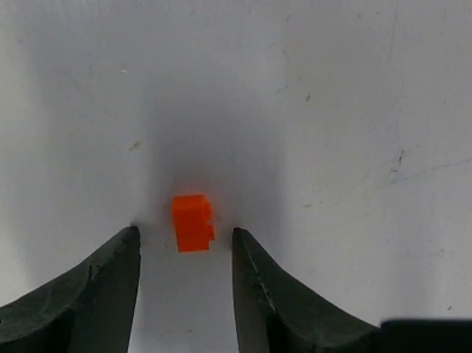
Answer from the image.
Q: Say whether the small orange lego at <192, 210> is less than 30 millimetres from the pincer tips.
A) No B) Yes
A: B) Yes
